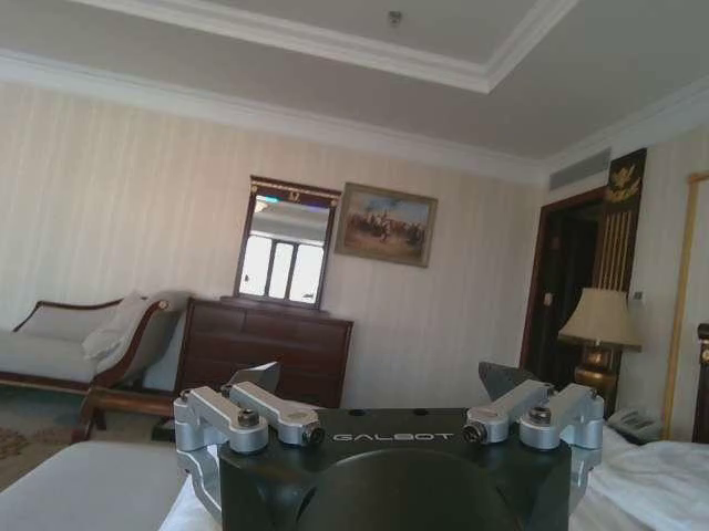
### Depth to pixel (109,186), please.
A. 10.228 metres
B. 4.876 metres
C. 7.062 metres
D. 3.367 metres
D. 3.367 metres

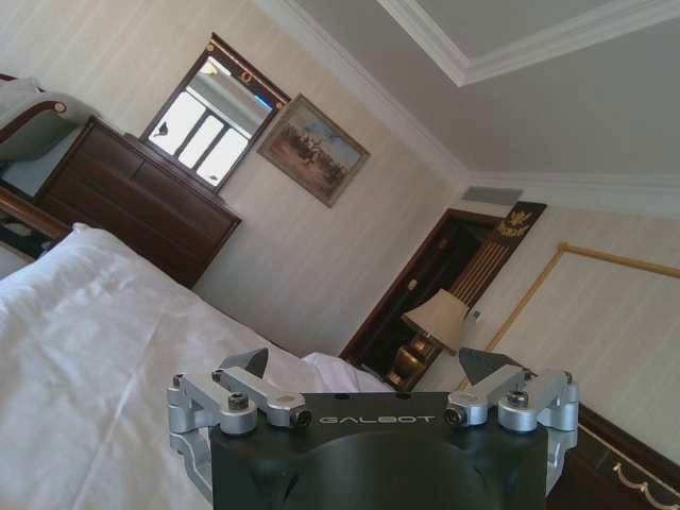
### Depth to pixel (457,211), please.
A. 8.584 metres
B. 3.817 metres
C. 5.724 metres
B. 3.817 metres

